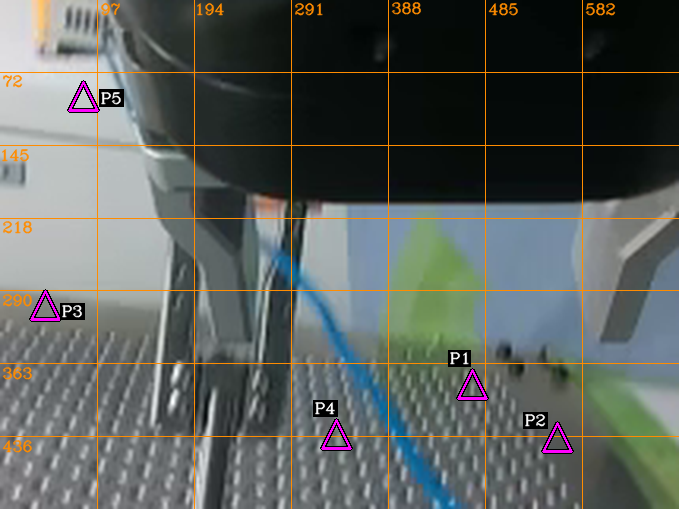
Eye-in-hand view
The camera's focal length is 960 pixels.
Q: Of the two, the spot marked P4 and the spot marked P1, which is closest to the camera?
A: the spot marked P4
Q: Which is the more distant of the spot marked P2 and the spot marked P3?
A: the spot marked P3
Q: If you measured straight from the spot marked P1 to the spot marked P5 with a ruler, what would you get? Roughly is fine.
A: 78 centimeters
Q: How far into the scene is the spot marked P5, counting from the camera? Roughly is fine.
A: 120 centimeters
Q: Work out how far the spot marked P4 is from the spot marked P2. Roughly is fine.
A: 13 centimeters
